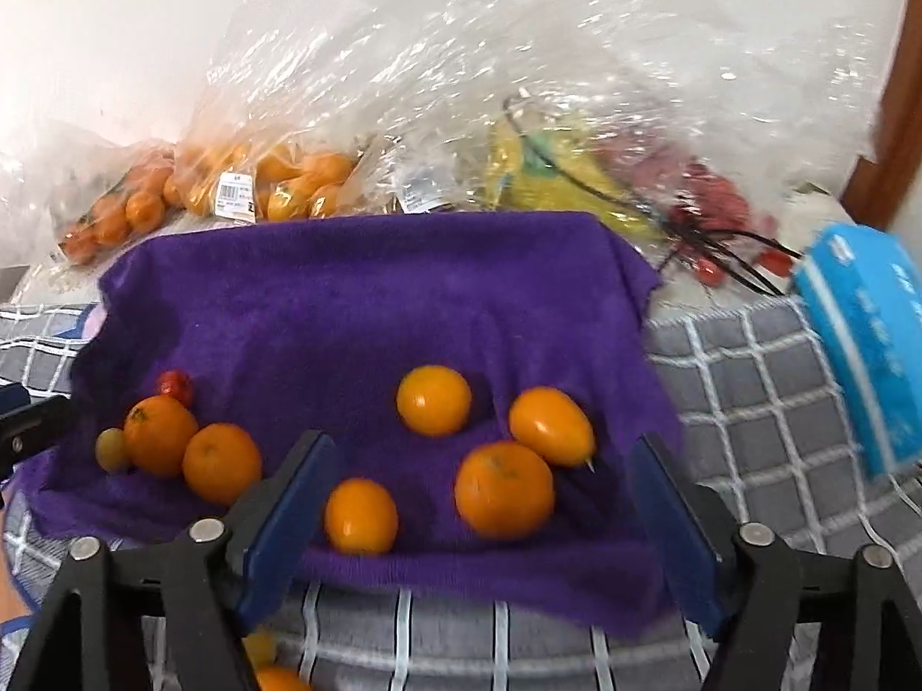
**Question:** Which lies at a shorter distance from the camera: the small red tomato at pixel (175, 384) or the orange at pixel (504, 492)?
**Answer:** The closer one is the orange.

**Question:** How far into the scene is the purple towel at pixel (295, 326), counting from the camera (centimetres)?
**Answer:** 27 centimetres or so.

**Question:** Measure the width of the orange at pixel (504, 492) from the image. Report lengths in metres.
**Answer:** It measures about 0.04 metres.

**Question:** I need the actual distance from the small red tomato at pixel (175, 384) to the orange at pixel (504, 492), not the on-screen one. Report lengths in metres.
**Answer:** approx 0.19 metres

